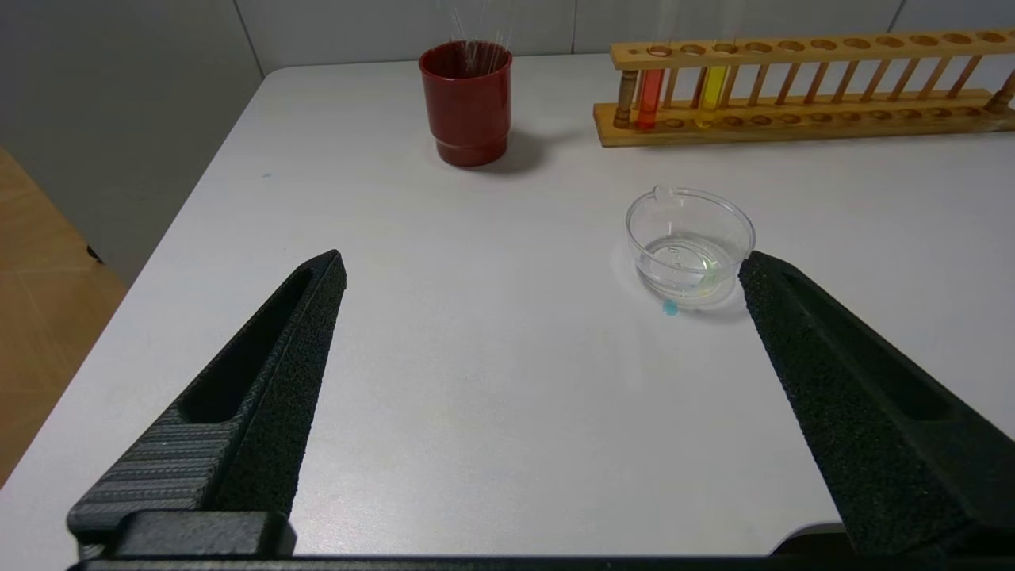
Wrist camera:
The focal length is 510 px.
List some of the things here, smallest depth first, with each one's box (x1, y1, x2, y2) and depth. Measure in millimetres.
- dark red cup: [419, 40, 512, 167], 422 mm
- test tube: [637, 0, 680, 129], 489 mm
- wooden test tube rack: [594, 29, 1015, 147], 563 mm

